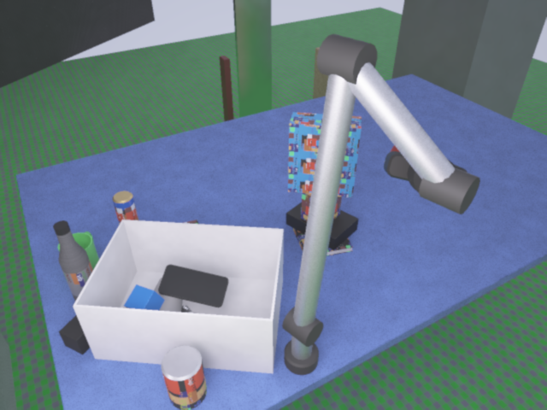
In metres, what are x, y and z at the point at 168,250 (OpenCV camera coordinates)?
(-0.256, 0.112, 1.096)

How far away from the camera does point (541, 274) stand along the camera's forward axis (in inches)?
86.86

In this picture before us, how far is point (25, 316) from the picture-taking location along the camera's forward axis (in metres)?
2.019

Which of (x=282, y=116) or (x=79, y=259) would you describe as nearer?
(x=79, y=259)

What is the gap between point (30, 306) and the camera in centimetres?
206.5

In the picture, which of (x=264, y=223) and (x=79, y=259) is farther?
(x=264, y=223)

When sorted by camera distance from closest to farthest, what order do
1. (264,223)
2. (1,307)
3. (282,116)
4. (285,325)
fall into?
(285,325)
(264,223)
(282,116)
(1,307)

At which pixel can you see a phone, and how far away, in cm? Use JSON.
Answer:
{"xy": [193, 285], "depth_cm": 97.2}

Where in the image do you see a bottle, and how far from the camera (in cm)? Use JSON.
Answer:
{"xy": [72, 259], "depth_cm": 97.5}

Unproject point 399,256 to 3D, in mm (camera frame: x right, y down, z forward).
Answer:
(336, 138, 1194)

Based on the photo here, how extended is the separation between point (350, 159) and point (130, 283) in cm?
62.1

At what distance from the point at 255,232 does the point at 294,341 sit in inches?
10.50

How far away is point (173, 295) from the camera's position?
3.146 ft

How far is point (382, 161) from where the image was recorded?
157.1cm

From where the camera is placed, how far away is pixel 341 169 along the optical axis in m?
0.678

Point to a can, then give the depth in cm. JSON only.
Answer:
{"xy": [185, 377], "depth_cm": 79.8}

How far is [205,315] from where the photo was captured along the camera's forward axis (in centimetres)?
83.0

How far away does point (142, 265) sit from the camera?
113.7 cm

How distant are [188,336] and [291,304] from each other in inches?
11.21

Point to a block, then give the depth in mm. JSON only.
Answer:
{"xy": [144, 299], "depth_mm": 888}

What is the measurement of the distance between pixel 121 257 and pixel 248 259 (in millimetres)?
297
